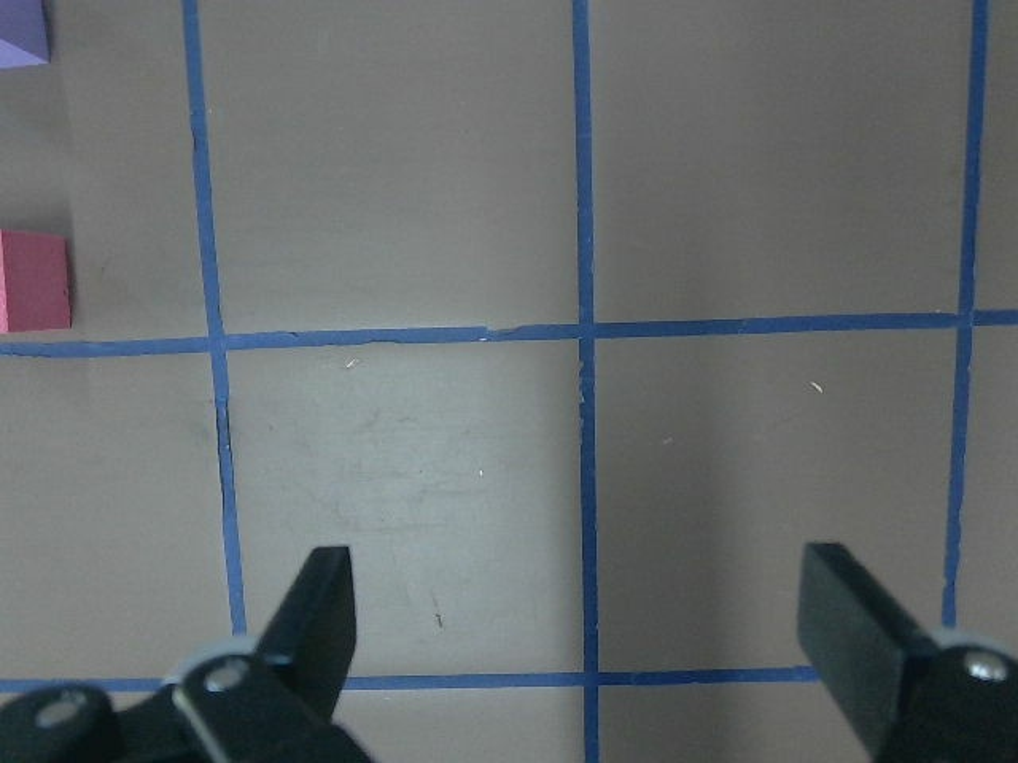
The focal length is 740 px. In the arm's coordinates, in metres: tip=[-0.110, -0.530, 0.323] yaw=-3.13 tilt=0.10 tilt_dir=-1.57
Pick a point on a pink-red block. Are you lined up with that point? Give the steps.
Pink-red block: pixel (34, 258)
Spot straight below the gripper: (552, 384)
Error right in the image ≈ -0.315 m
Error up in the image ≈ 0.086 m
Image right, in the arm's axes = (cos(yaw), sin(yaw)) = (cos(-3.13), sin(-3.13)) = (-1.000, -0.012)
Image up, in the arm's axes = (-sin(yaw), cos(yaw)) = (0.012, -1.000)
Move = error right * image right + error up * image up = -0.315 * (-1.000, -0.012) + 0.086 * (0.012, -1.000) = (0.316, -0.082) m
Target = tip + move = (-0.110, -0.530) + (0.316, -0.082) = (0.206, -0.612) m
Distance to move = sqrt(0.316^2 + (-0.082)^2) = 0.326 m
Lined up (within 0.02 m)? 0.326 >= 0.02, so no
